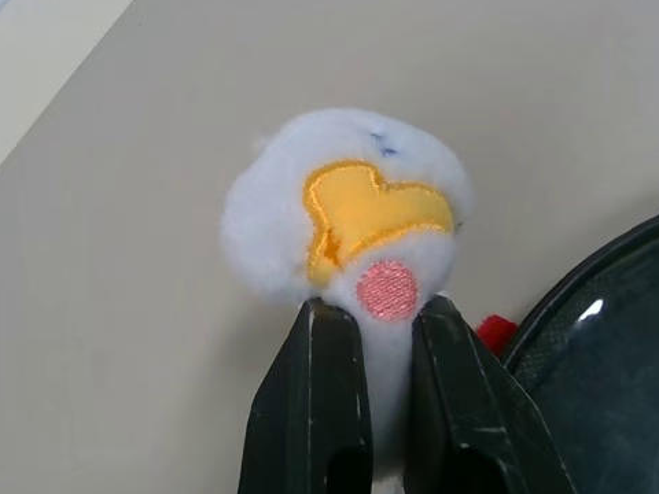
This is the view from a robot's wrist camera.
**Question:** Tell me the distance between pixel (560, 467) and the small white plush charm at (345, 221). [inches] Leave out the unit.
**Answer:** 1.8

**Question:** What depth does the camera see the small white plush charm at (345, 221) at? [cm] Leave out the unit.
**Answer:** 8.7

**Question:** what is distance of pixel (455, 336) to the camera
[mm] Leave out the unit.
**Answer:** 79

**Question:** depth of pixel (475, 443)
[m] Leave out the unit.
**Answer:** 0.063

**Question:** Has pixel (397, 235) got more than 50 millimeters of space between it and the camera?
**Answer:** yes

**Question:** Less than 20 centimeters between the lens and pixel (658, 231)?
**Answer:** yes

